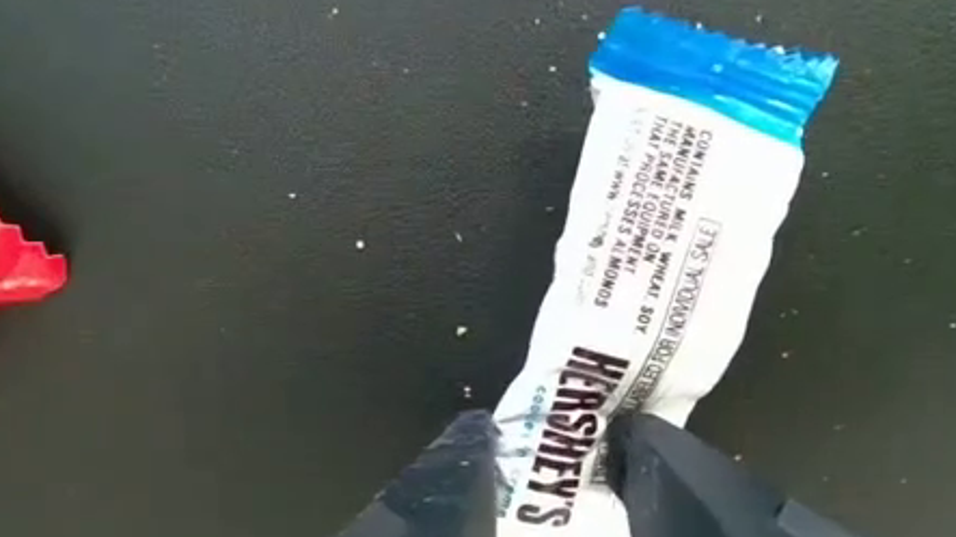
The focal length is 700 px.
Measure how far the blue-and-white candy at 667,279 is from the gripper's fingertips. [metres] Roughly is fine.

~0.03 metres

